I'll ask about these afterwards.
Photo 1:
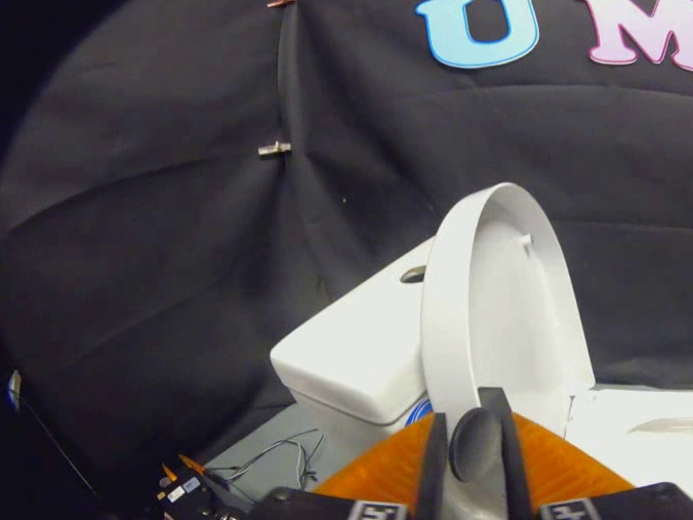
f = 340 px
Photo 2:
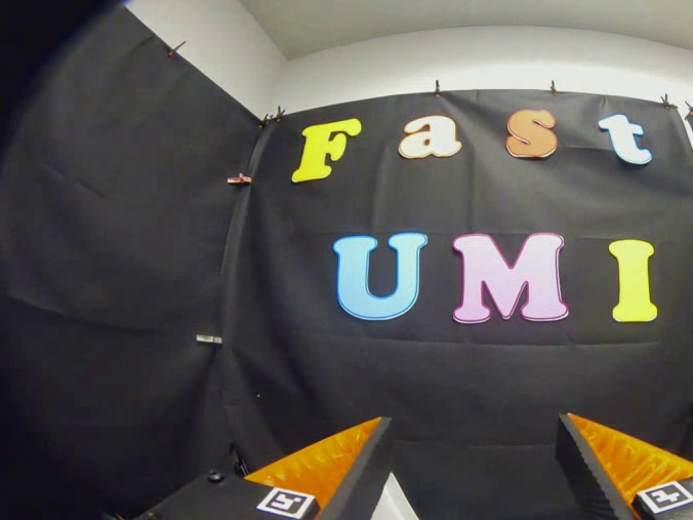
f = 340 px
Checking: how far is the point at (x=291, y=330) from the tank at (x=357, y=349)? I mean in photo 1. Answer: 100 centimeters
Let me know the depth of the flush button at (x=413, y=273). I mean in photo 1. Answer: 34 centimeters
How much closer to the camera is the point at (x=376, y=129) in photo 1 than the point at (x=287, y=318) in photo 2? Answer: 33 centimeters
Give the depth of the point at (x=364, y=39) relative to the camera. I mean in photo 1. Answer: 79 centimeters
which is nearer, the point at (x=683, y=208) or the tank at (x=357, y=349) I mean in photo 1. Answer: the tank at (x=357, y=349)
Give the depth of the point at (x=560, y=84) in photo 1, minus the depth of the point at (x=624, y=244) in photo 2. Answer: -26 centimeters
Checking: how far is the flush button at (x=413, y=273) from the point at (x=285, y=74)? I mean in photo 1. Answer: 100 centimeters
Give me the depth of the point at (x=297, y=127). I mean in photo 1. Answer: 101 centimeters
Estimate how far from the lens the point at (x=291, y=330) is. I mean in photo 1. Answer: 118 centimeters
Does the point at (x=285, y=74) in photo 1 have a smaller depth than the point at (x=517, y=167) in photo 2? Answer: yes
